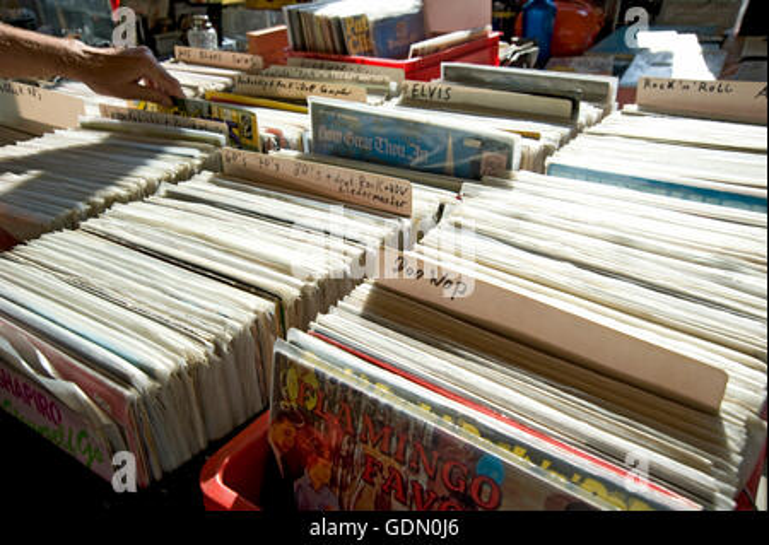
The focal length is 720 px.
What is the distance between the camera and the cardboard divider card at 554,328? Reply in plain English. It's 576 millimetres away.
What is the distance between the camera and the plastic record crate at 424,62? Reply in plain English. It's 1128 millimetres away.
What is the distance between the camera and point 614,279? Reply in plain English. It's 627 millimetres away.
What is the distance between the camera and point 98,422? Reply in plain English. It's 580 millimetres away.
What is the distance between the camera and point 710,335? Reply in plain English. It's 576 millimetres away.
